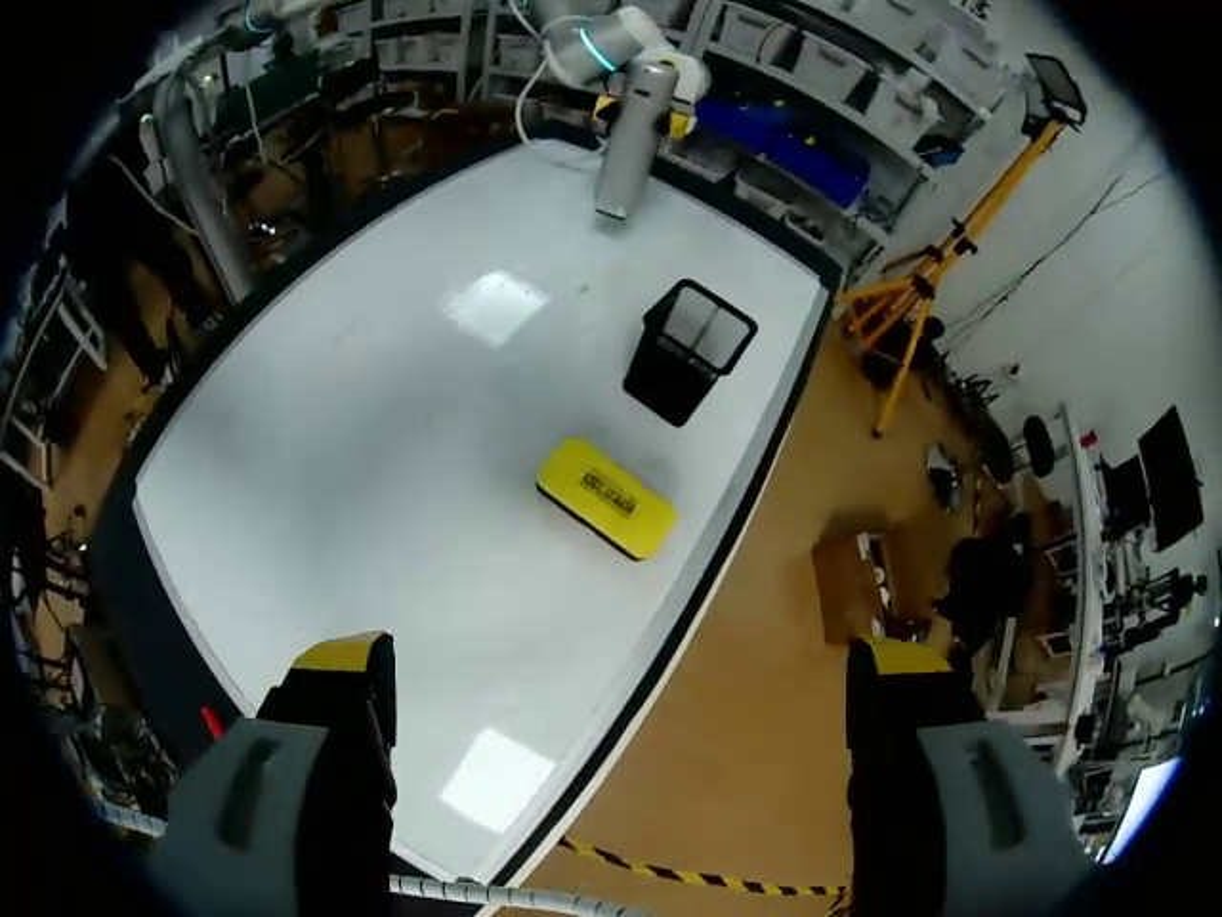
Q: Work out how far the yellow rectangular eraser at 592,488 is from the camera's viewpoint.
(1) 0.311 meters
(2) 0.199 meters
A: (1) 0.311 meters
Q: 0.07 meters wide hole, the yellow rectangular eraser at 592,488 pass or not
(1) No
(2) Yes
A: (2) Yes
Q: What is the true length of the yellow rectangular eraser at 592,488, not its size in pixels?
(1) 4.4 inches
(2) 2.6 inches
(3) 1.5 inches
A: (1) 4.4 inches
